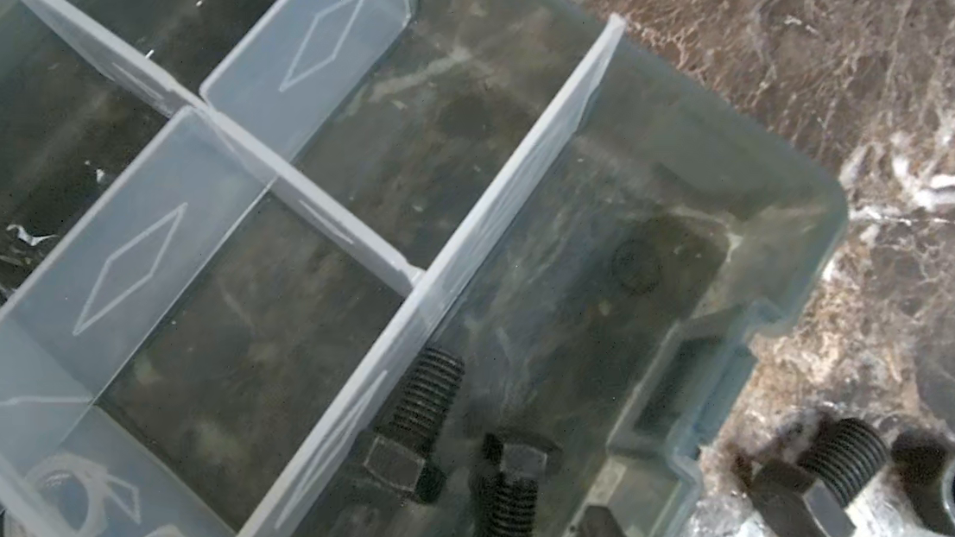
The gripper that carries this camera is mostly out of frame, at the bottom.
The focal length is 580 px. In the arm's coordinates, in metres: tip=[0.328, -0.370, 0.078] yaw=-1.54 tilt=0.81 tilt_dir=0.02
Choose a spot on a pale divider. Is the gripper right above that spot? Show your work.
Pale divider: pixel (515, 176)
Spot straight below the gripper: (474, 494)
Error right in the picture ≈ 0.010 m
Error up in the picture ≈ 0.064 m
Picture right, in the arm's axes = (cos(yaw), sin(yaw)) = (cos(-1.54), sin(-1.54)) = (0.031, -1.000)
Picture up, in the arm's axes = (-sin(yaw), cos(yaw)) = (1.000, 0.031)
Move = error right * picture right + error up * picture up = 0.010 * (0.031, -1.000) + 0.064 * (1.000, 0.031) = (0.064, -0.008) m
New position = tip + move = (0.328, -0.370) + (0.064, -0.008) = (0.392, -0.378) m
Length of the move = sqrt(0.064^2 + (-0.008)^2) = 0.064 m
Lined up (within 0.02 m)? 0.064 >= 0.02, so no
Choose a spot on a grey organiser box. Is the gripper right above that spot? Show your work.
Grey organiser box: pixel (798, 221)
Spot straight below the gripper: (474, 494)
Error right in the picture ≈ 0.078 m
Error up in the picture ≈ 0.059 m
Picture right, in the arm's axes = (cos(yaw), sin(yaw)) = (cos(-1.54), sin(-1.54)) = (0.031, -1.000)
Picture up, in the arm's axes = (-sin(yaw), cos(yaw)) = (1.000, 0.031)
Move = error right * picture right + error up * picture up = 0.078 * (0.031, -1.000) + 0.059 * (1.000, 0.031) = (0.061, -0.076) m
New position = tip + move = (0.328, -0.370) + (0.061, -0.076) = (0.389, -0.446) m
Length of the move = sqrt(0.061^2 + (-0.076)^2) = 0.097 m
Lined up (within 0.02 m)? 0.097 >= 0.02, so no
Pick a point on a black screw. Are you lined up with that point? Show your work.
Black screw: pixel (509, 521)
Spot straight below the gripper: (474, 494)
Error right in the picture ≈ 0.009 m
Error up in the picture ≈ -0.004 m
Picture right, in the arm's axes = (cos(yaw), sin(yaw)) = (cos(-1.54), sin(-1.54)) = (0.031, -1.000)
Picture up, in the arm's axes = (-sin(yaw), cos(yaw)) = (1.000, 0.031)
Move = error right * picture right + error up * picture up = 0.009 * (0.031, -1.000) + (-0.004) * (1.000, 0.031) = (-0.004, -0.009) m
New position = tip + move = (0.328, -0.370) + (-0.004, -0.009) = (0.324, -0.379) m
Length of the move = sqrt((-0.004)^2 + (-0.009)^2) = 0.010 m
Lined up (within 0.02 m)? 0.010 < 0.02, so yes
